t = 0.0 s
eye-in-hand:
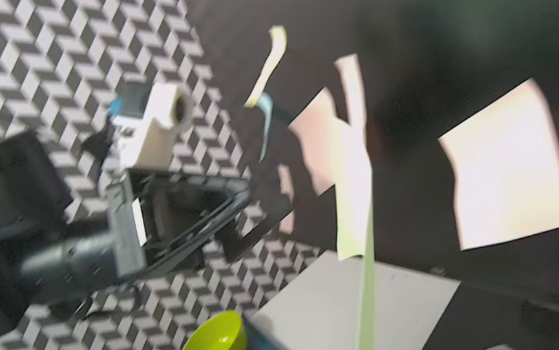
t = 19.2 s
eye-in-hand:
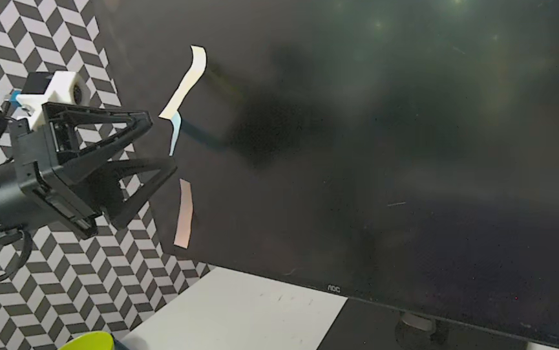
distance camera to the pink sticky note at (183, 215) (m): 0.520
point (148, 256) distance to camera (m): 0.782
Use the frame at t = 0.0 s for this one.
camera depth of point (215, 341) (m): 0.722
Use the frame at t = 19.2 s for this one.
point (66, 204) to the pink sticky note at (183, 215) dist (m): 0.174
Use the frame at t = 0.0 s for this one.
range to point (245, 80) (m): 0.459
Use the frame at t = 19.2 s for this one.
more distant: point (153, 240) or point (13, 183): point (153, 240)
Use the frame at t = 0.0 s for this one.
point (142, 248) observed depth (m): 0.298
